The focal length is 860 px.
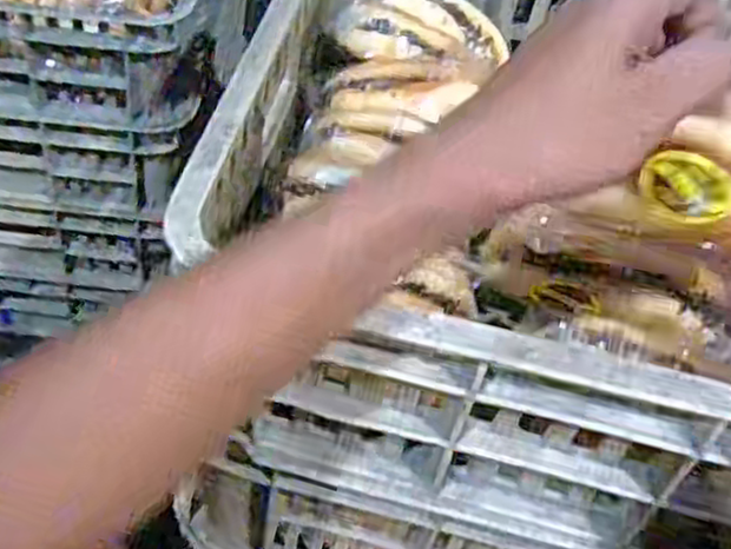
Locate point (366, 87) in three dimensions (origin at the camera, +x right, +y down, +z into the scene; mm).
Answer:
(-1, -125, 564)

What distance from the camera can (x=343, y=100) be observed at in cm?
56.5

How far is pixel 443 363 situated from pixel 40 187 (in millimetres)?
692

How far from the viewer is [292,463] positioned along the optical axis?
19.26 inches

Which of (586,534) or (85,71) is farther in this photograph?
(85,71)

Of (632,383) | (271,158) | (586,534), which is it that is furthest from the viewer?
(271,158)

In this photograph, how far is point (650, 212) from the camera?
1.274ft

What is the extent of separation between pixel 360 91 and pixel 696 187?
0.251 m

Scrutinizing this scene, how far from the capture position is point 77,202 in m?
0.958

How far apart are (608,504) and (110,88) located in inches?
24.29

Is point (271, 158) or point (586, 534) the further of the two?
point (271, 158)

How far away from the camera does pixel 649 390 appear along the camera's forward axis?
381 millimetres

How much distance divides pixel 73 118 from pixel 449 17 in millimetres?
424

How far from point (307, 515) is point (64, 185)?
1.828ft

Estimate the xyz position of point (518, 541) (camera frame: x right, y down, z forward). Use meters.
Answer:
(0.082, 0.146, 0.512)

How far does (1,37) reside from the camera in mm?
786

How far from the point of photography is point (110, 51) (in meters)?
0.808

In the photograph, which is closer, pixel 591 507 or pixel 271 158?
pixel 591 507

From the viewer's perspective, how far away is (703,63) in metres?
0.325

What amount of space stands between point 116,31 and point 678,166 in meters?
0.571

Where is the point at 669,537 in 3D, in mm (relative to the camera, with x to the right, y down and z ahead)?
(150, 130, 472)

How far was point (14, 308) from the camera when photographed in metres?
1.100

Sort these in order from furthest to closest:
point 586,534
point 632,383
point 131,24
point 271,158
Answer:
point 131,24 → point 271,158 → point 586,534 → point 632,383
